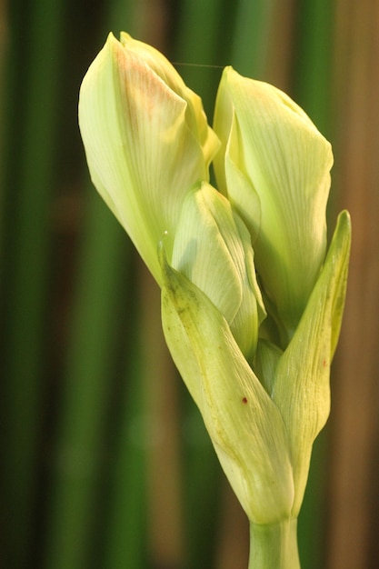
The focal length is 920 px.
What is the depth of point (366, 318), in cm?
32.6
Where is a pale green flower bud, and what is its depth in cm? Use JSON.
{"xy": [274, 190], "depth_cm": 24.3}
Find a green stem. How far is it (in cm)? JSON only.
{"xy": [274, 545], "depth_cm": 23.9}
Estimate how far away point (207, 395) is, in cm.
23.2
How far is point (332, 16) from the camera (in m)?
0.321
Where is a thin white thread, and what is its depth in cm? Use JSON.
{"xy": [197, 65], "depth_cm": 30.9}
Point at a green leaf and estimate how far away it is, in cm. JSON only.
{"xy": [314, 359], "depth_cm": 24.0}
